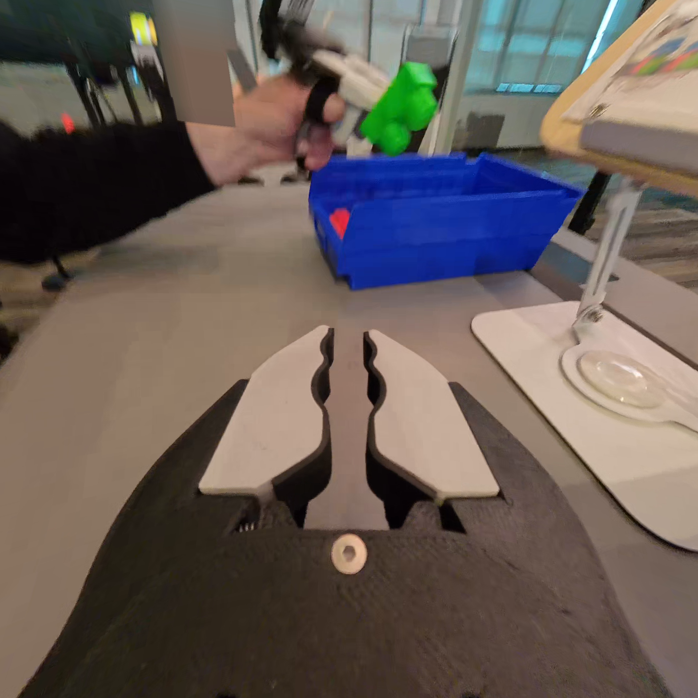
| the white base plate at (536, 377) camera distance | 25.5 centimeters |
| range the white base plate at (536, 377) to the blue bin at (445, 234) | 17.8 centimeters |
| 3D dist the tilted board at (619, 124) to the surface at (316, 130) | 27.0 centimeters |
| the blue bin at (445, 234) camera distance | 32.7 centimeters |
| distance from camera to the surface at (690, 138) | 14.8 centimeters |
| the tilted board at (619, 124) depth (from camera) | 17.6 centimeters |
